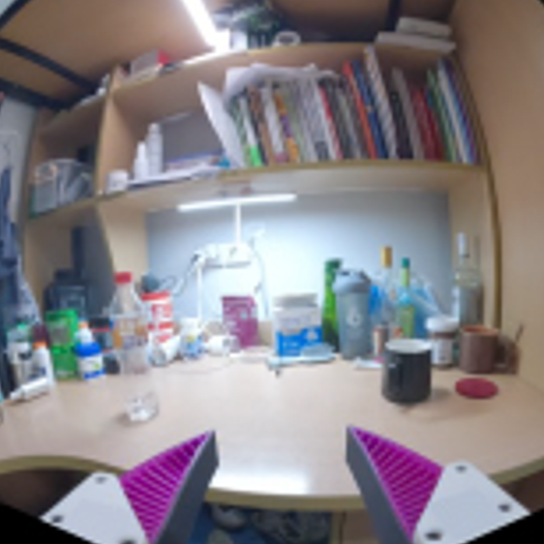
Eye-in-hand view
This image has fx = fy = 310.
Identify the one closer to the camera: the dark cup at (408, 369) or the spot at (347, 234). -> the dark cup at (408, 369)
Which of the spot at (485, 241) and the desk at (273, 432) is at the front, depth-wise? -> the desk at (273, 432)
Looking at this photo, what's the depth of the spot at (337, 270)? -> 835 millimetres
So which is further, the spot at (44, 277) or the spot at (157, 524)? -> the spot at (44, 277)
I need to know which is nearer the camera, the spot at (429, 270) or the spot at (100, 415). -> the spot at (100, 415)
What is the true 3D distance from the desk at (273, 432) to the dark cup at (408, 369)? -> 247 millimetres
